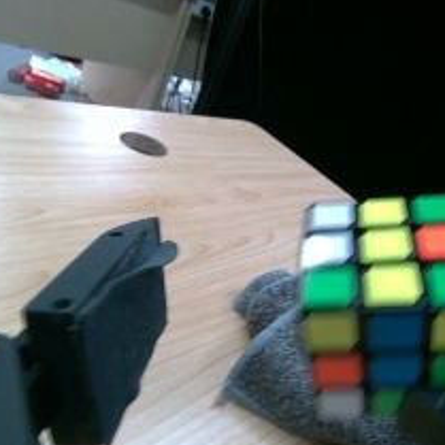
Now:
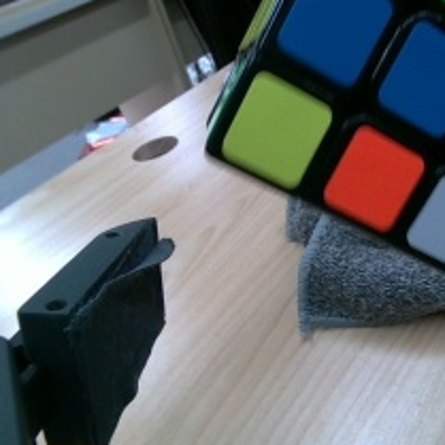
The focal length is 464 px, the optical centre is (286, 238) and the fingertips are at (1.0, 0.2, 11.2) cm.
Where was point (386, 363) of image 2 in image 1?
out of view
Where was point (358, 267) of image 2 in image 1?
[299, 373]
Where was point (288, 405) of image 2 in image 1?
out of view
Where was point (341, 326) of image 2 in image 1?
[252, 411]
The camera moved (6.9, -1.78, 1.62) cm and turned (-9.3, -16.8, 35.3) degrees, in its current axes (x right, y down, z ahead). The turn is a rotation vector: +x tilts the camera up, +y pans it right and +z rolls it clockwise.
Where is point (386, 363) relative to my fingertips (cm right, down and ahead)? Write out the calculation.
Match in image 1: out of view, so can't triangulate
Depth ≈ 21.2 cm
Right of the camera = (x − centre x) × depth / focal length = (386 − 286) × 21.2 / 464 = 4.6 cm
Down from the camera = (y − centre y) × depth / focal length = (363 − 238) × 21.2 / 464 = 5.7 cm
From the fingertips = (right, down, depth) − fingertips = (4.6, 5.7, 21.2) − (1.0, 0.2, 11.2) = (3.6, 5.5, 10.0) cm
If I closed now, would that point be between the fingertips? no
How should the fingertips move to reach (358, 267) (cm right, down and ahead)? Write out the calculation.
Match in image 1: (299, 373)
Lens distortion: small
Corrected for the turn = (299, 373) rotated by (9.3, 16.8, -35.3) degrees = (488, 230)
Shift in x = 488 − 358 = 130 px
Pixels from centre = 488 − 286 = 202 px
Depth = (focal length × move right − pixels from centre × move ahead) / shift = (464 × 6.9 − 202 × 1.62) / 130 = (3201.6 − 327.24) / 130 = 2874.36 / 130 = 22.1 cm
Right of the camera = (x − centre x) × depth / focal length = (358 − 286) × 22.1 / 464 = 3.4 cm
Down from the camera = (y − centre y) × depth / focal length = (267 − 238) × 22.1 / 464 = 1.4 cm
From the fingertips = (right, down, depth) − fingertips = (3.4, 1.4, 22.1) − (1.0, 0.2, 11.2) = (2.4, 1.2, 10.9) cm
If I closed now, would that point be between the fingertips? no
